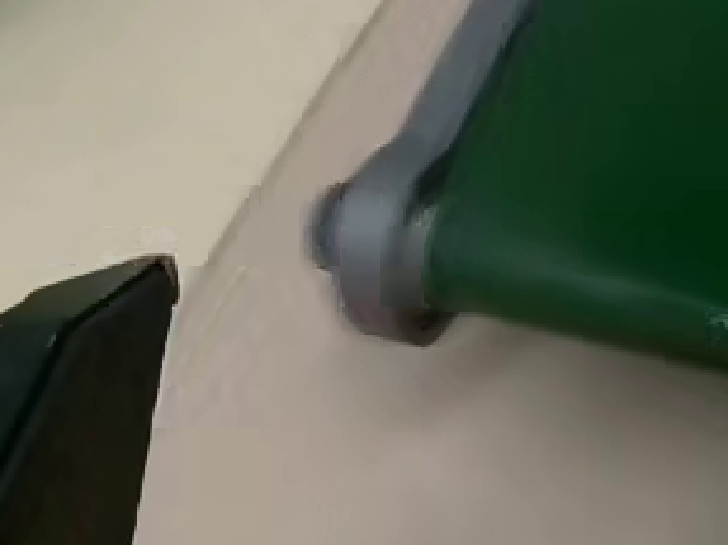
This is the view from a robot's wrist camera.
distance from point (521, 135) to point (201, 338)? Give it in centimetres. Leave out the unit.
11.9

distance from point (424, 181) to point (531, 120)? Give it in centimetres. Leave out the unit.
2.4

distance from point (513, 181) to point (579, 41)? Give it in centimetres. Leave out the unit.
3.6

